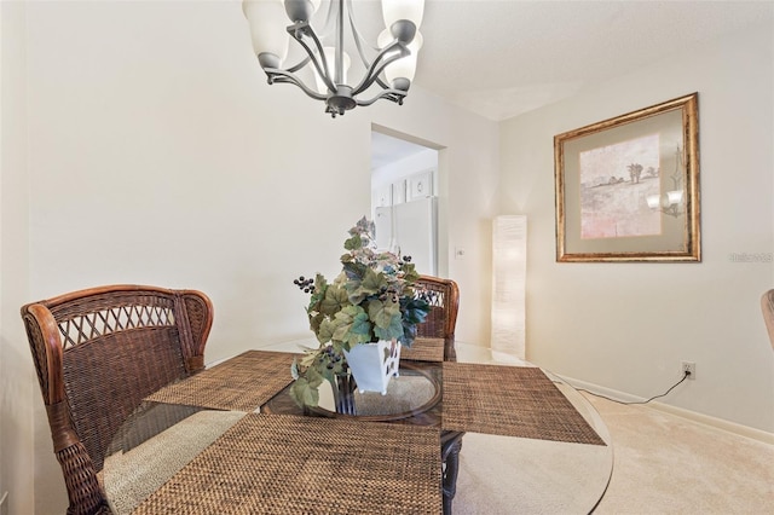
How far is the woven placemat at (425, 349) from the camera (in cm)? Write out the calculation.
Endpoints: (401, 349), (444, 351)
Real size ≈ 16.6 cm
Apparent size = √((444 - 401)² + (351 - 349)²) = 43 px
Focal length ≈ 330 px
Distance = focal length × real size / apparent size = 330 × 16.6 / 43 = 127.4 cm
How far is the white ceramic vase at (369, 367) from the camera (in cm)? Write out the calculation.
Endpoints: (344, 355), (400, 355)
Real size ≈ 14.8 cm
Apparent size = 400 - 344 = 56 px
Distance = focal length × real size / apparent size = 330 × 14.8 / 56 = 87.2 cm
